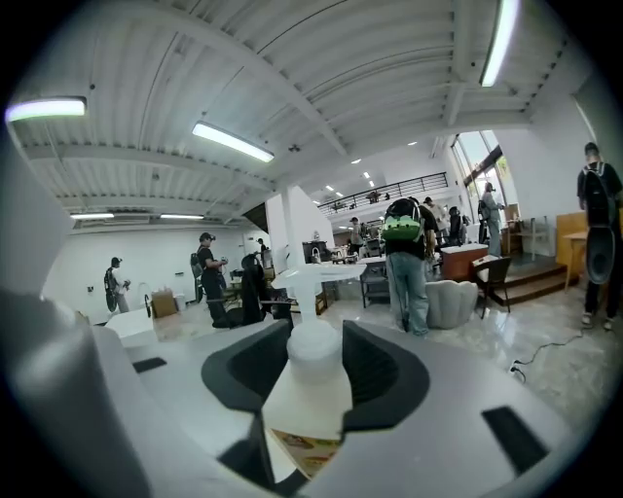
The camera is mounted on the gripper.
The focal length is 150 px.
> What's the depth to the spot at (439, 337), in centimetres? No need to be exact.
110 centimetres
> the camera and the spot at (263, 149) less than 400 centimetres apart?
yes
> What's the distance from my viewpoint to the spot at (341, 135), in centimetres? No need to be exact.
213 centimetres
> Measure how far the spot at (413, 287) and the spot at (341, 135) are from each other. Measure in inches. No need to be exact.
100 inches
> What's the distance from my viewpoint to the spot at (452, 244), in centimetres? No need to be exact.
203 centimetres
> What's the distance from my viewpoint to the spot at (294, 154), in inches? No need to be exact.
98 inches
